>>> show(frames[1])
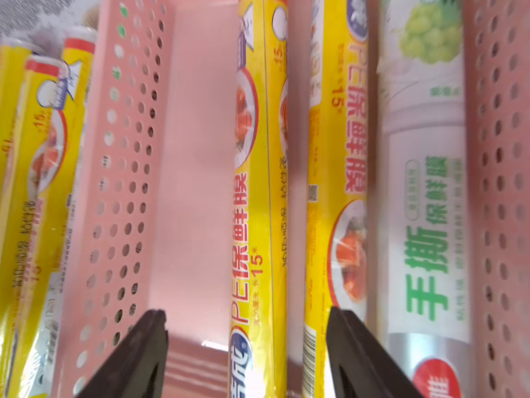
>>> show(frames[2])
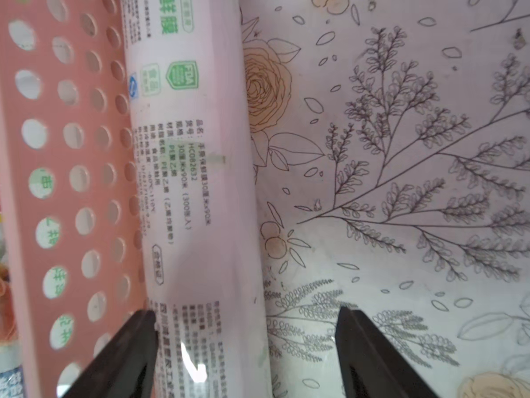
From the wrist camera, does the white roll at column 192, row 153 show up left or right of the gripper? left
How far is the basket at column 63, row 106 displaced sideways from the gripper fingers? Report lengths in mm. left by 63 mm
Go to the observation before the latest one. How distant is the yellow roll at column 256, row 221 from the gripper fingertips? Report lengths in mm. 105 mm
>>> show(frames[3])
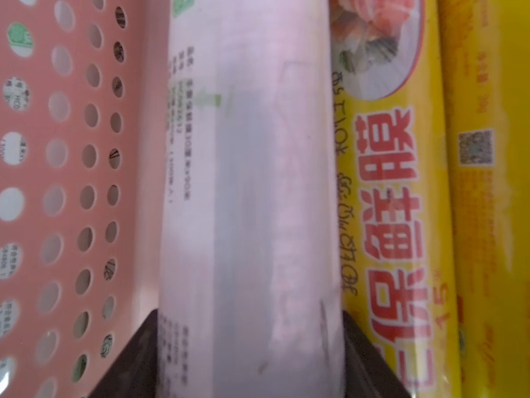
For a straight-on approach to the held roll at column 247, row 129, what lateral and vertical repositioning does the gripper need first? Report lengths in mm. right by 0 mm, up by 63 mm
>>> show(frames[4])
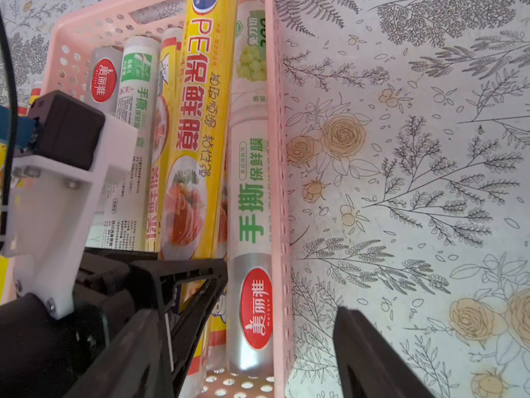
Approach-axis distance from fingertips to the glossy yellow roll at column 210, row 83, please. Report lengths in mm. 160 mm
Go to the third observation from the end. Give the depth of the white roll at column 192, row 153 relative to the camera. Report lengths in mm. 106 mm
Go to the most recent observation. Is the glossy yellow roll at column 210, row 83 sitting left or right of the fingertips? left
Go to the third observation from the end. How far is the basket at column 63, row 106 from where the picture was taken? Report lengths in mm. 102 mm
